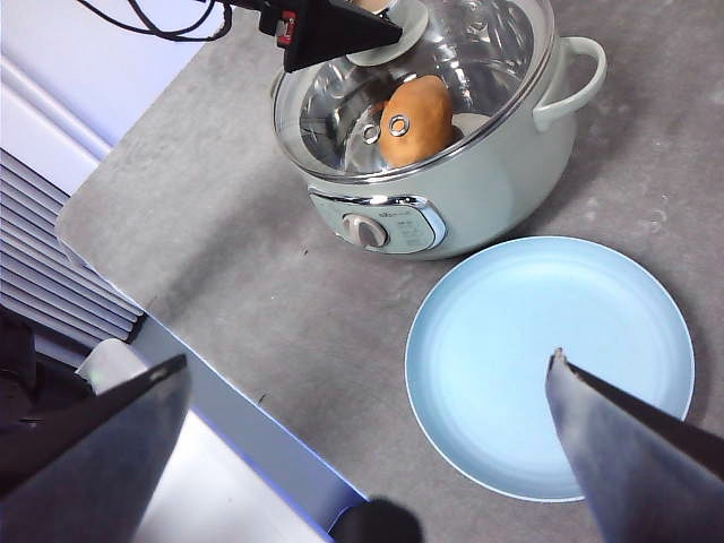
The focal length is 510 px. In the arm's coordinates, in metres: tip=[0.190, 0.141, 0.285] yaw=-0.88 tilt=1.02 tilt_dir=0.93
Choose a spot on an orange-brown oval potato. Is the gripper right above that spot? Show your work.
Orange-brown oval potato: at (414, 118)
Going straight down, the gripper lands at: (513, 528)
Offset right in the image ≈ -0.021 m
Offset up in the image ≈ 0.293 m
Image right, in the arm's axes = (cos(yaw), sin(yaw)) = (cos(-0.88), sin(-0.88)) = (0.637, -0.771)
Image up, in the arm's axes = (-sin(yaw), cos(yaw)) = (0.771, 0.637)
Move = offset right × image right + offset up × image up = -0.021 × (0.637, -0.771) + 0.293 × (0.771, 0.637) = (0.213, 0.203) m
Target = tip + move = (0.190, 0.141) + (0.213, 0.203) = (0.403, 0.344) m
Distance to move = √(0.213² + 0.203²) = 0.294 m
Lined up (within 0.02 m)? 0.294 ≥ 0.02, so no
